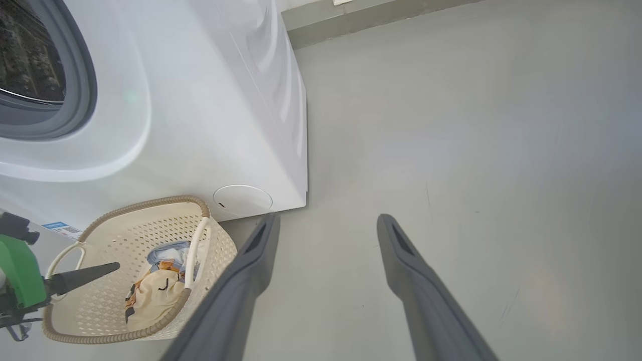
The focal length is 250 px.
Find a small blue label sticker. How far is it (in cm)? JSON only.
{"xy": [60, 227], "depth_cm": 51.7}
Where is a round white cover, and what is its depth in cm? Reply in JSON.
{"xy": [243, 199], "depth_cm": 46.8}
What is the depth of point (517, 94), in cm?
53.4
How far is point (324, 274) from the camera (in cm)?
42.1
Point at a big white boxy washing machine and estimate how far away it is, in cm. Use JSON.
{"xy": [200, 126], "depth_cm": 32.6}
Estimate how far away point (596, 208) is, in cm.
35.7
